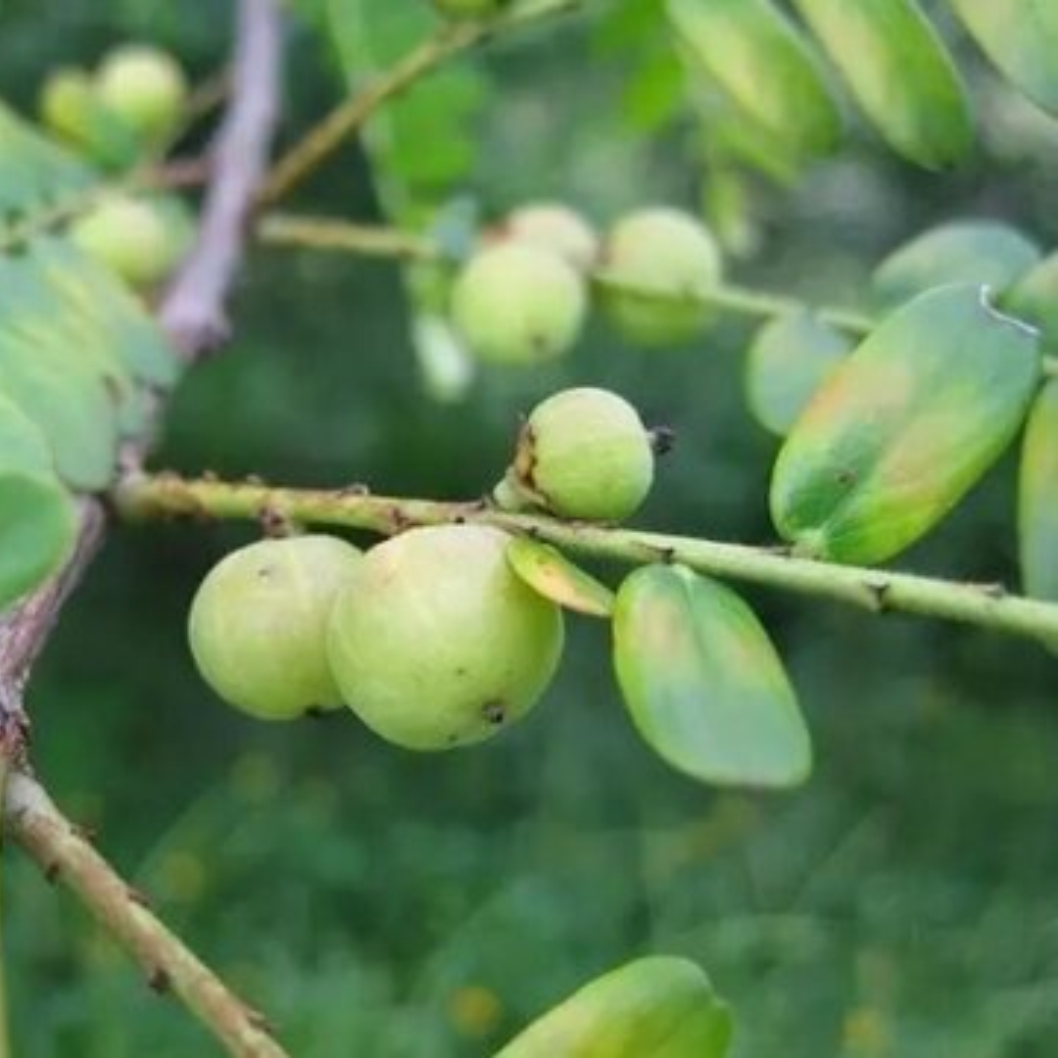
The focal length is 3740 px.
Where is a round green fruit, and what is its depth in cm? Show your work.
Pixel: (442, 639)
Endpoints: (333, 671), (553, 606)
Size in the image = sqrt((553 - 333)^2 + (671 - 606)^2) = 229 px
Physical size ≈ 1.3 cm
Distance = focal length * physical size / size in the image = 3740 * 1.3 / 229 = 21.2 cm
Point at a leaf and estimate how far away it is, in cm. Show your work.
Pixel: (903, 427)
Endpoints: (794, 545), (1006, 318)
Size in the image = sqrt((1006 - 794)^2 + (545 - 318)^2) = 311 px
Physical size ≈ 1.8 cm
Distance = focal length * physical size / size in the image = 3740 * 1.8 / 311 = 21.6 cm
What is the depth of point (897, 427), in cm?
21.1
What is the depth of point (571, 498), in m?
0.206
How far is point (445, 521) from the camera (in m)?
0.210
